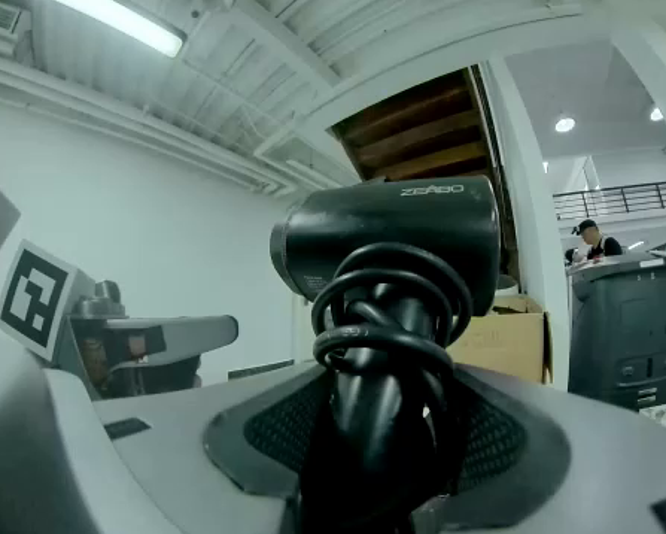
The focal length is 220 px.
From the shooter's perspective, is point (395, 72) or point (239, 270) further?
point (239, 270)

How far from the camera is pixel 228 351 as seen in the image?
8.044 ft

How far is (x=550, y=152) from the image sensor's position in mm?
3786

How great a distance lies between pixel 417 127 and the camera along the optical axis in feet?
5.153

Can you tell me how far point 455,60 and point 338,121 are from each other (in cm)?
96.8

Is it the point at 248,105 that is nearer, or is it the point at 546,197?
the point at 546,197

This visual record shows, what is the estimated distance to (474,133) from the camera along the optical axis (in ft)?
4.458

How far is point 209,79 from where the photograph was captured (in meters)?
1.269

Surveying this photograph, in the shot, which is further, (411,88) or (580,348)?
(411,88)

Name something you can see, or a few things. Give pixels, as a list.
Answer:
- black cord [385,309]

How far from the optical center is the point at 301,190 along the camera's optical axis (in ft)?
8.844

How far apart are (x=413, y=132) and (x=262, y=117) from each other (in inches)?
53.36

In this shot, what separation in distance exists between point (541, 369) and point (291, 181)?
261.3cm

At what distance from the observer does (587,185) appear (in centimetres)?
330.4

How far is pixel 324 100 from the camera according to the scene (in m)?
1.405

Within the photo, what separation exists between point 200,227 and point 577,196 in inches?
309.25

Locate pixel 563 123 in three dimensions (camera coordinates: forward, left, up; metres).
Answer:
(2.774, -5.062, 3.296)

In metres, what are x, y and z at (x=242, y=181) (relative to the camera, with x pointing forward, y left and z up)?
(2.379, 1.025, 0.914)
